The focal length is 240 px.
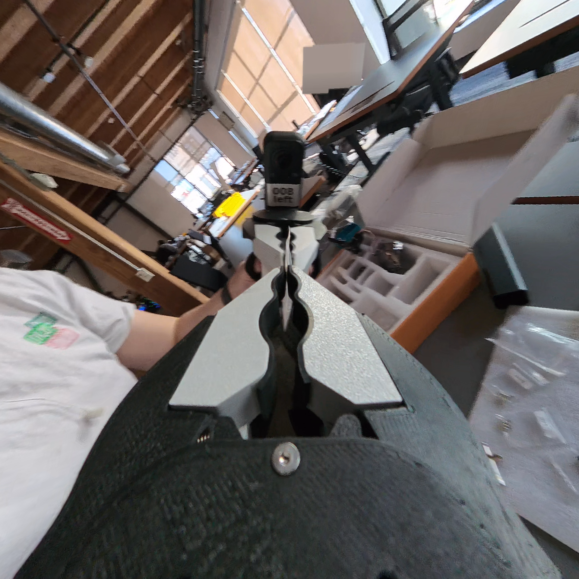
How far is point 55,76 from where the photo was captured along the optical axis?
3089mm

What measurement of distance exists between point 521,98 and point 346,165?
307.5cm

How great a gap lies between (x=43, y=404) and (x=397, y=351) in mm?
362

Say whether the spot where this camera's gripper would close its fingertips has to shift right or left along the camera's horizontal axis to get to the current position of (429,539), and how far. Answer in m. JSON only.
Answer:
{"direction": "right", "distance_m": 0.025}

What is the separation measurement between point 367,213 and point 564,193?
1.269 ft

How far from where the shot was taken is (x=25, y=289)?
33.1cm

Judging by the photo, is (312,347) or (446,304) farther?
(446,304)

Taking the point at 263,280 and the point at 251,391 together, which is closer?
the point at 251,391

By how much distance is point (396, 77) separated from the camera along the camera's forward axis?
61.11 inches

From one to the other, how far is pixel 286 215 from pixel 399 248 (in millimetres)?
378

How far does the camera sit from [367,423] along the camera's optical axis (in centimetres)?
6.0

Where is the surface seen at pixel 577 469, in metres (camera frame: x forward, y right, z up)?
(0.269, 0.319, -0.199)

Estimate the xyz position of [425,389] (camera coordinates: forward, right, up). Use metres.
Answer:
(0.068, 0.038, -0.028)

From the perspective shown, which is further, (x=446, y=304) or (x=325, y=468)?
(x=446, y=304)

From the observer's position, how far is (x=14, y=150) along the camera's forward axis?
258.2 centimetres

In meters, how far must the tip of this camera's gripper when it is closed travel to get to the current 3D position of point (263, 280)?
0.04

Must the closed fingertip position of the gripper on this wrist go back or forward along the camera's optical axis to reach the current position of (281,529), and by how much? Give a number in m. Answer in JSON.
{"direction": "back", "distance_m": 0.112}

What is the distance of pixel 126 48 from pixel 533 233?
6.28 meters

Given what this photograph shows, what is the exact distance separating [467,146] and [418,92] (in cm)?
190.2

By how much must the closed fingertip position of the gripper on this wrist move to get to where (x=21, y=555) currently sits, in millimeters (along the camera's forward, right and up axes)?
(34, -204, -218)

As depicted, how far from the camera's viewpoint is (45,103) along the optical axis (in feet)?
10.33

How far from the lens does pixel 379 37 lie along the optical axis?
129.76 inches

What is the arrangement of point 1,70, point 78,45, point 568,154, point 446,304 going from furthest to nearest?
1. point 78,45
2. point 1,70
3. point 568,154
4. point 446,304

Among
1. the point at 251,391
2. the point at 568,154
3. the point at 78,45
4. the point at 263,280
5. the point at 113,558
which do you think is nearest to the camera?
the point at 113,558

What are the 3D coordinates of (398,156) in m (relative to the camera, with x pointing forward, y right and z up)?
(0.679, 0.305, 0.371)

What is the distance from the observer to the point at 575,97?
0.37m

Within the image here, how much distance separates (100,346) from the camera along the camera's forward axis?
36.1 centimetres
